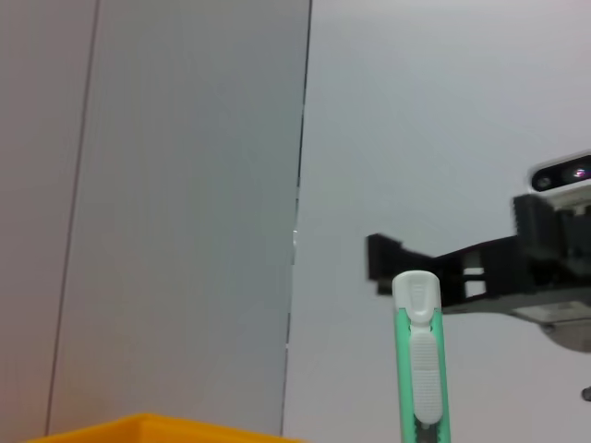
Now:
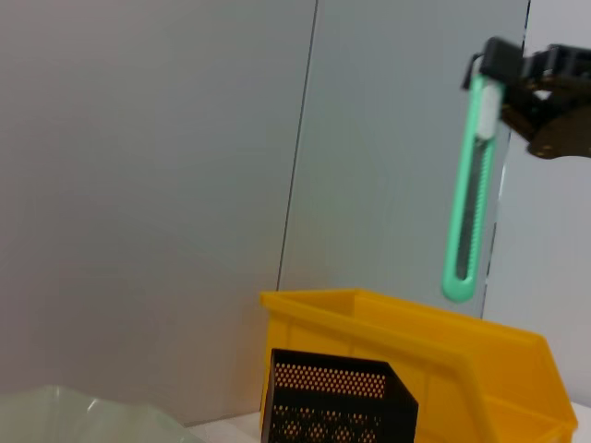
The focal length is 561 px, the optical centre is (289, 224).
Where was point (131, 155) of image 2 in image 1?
out of view
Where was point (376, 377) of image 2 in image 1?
out of view
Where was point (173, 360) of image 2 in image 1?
out of view
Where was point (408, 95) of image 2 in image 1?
[193, 200]
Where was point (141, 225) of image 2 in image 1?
out of view
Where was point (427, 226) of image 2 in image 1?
[221, 328]
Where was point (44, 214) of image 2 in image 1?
out of view
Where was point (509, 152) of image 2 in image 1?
[296, 246]
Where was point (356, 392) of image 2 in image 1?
out of view
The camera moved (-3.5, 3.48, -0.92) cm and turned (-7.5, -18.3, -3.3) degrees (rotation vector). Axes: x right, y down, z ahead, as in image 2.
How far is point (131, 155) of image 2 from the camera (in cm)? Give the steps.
In image 1: out of view, so can't triangulate
Estimated depth ≈ 41.0 cm
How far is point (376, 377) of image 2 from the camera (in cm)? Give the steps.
In image 1: out of view, so can't triangulate
Estimated depth ≈ 34.4 cm
